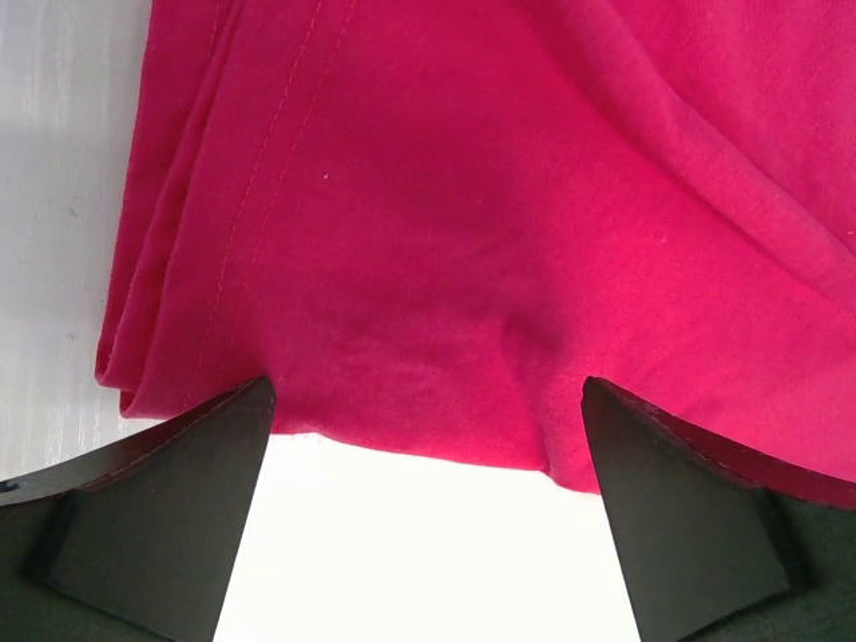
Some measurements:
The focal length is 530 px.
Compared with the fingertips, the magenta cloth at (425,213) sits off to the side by 3 mm right.
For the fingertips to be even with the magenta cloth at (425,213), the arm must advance 37 mm.
